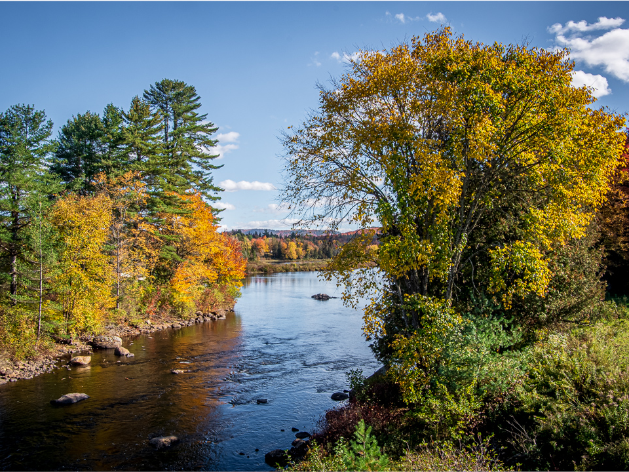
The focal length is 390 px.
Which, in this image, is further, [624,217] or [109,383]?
[624,217]

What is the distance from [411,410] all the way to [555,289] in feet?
20.6

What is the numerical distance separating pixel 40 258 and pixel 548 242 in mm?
22202

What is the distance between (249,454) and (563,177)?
11896 millimetres

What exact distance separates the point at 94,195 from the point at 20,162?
7.63 metres

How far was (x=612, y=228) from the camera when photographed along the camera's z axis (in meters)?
23.1

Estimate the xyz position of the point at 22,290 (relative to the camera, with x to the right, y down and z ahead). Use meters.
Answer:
(-15.40, 2.89, 20.16)

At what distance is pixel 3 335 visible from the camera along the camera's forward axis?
18.2 metres

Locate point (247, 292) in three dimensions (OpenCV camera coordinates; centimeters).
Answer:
(-869, 738, 5081)

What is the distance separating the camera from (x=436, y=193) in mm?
10655

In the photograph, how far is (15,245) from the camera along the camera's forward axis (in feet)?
69.2

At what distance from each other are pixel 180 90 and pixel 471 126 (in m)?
33.8

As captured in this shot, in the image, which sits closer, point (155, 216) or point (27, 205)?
point (27, 205)

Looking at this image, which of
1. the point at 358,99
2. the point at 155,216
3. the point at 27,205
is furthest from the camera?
the point at 155,216

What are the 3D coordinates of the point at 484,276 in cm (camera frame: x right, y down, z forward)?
(541, 129, 1272)

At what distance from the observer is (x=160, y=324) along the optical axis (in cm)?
2937

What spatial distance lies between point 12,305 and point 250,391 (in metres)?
14.0

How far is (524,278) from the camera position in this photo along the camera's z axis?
10.9 m

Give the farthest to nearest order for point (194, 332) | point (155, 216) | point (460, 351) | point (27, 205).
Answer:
point (155, 216), point (194, 332), point (27, 205), point (460, 351)

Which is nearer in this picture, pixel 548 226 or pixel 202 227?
pixel 548 226

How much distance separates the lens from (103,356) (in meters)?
20.6

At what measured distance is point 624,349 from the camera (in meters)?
11.2

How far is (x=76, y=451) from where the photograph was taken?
10844 millimetres
